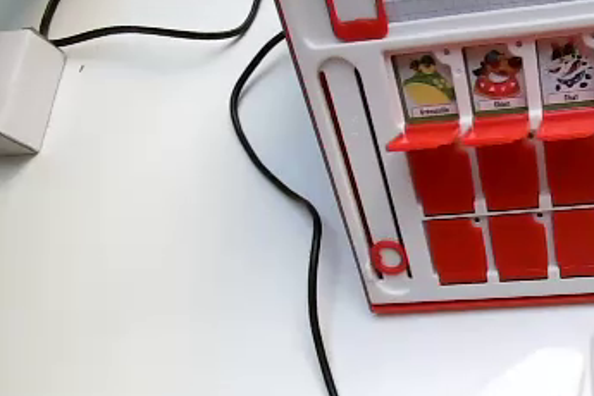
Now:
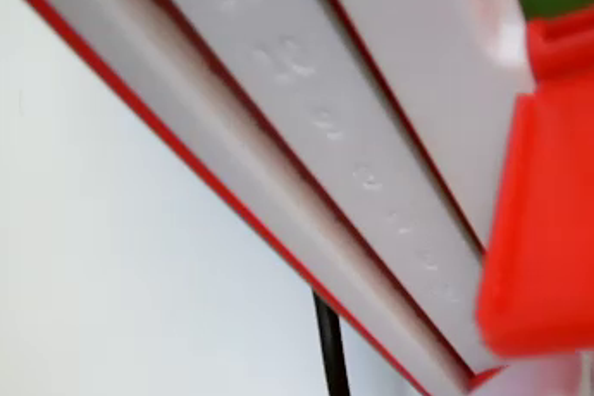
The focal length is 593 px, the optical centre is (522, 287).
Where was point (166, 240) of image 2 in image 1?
[235, 208]
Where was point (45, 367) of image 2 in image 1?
[134, 263]
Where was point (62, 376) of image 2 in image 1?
[144, 268]
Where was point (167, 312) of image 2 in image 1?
[223, 240]
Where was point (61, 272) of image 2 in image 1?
[166, 217]
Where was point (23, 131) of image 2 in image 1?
[171, 152]
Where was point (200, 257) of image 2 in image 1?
[251, 217]
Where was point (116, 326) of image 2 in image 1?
[190, 245]
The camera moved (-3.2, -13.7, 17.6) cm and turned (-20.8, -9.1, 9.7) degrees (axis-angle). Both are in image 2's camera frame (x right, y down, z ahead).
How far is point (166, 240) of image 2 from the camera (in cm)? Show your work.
Match in image 1: (235, 208)
Lens distortion: small
Corrected for the turn = (235, 208) rotated by (20.8, 9.1, -9.7) degrees = (293, 28)
Shift in y = 28 - 240 = -212 px
Pixels from centre = 28 - 287 = -259 px
Depth = (focal length · move down - pixels from centre · move ahead) / shift = (593 · (-13.7) - (-259) · 17.6) / (-212) = (-8124.1 - (-4558.4)) / (-212) = -3565.7 / (-212) = 16.8 cm
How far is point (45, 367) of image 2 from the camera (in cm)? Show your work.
Match in image 1: (134, 263)
Lens distortion: small
Corrected for the turn = (134, 263) rotated by (20.8, 9.1, -9.7) degrees = (222, 106)
Shift in y = 106 - 367 = -261 px
Pixels from centre = 106 - 287 = -181 px
Depth = (focal length · move down - pixels from centre · move ahead) / shift = (593 · (-13.7) - (-181) · 17.6) / (-261) = (-8124.1 - (-3185.6)) / (-261) = -4938.5 / (-261) = 18.9 cm
